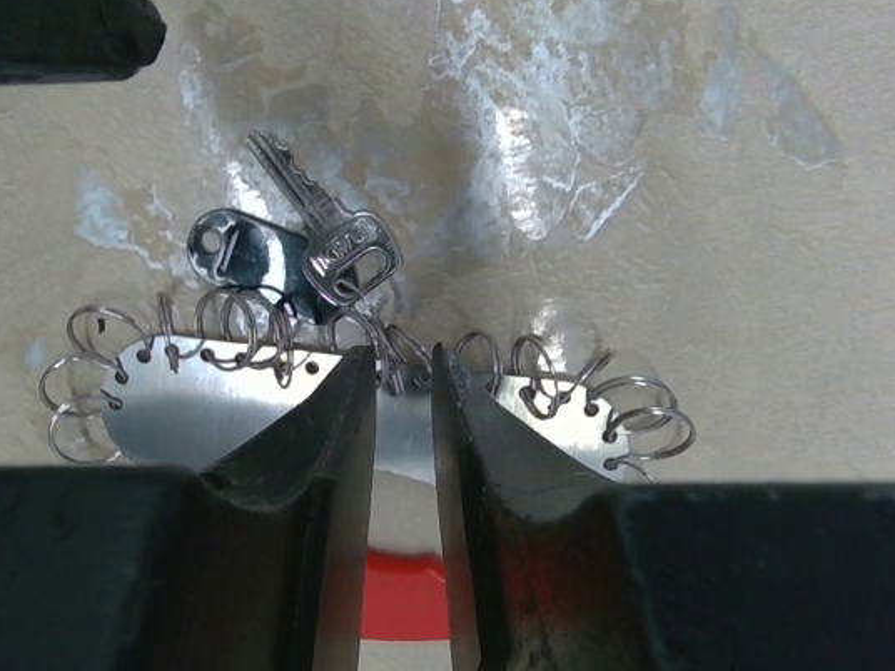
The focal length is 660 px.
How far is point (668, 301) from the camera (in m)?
0.179
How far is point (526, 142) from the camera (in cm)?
17.3
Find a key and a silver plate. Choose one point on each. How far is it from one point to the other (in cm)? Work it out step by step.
Key: pixel (344, 237), depth: about 18.0 cm
Silver plate: pixel (187, 416), depth: about 19.2 cm
Difference across the image: about 7.0 cm
Depth difference = 19.2 - 18.0 = 1.2 cm
Total distance = sqrt(difference across the image^2 + depth difference^2) = sqrt(7.0^2 + 1.2^2) = 7.1 cm
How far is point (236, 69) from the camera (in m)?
0.173
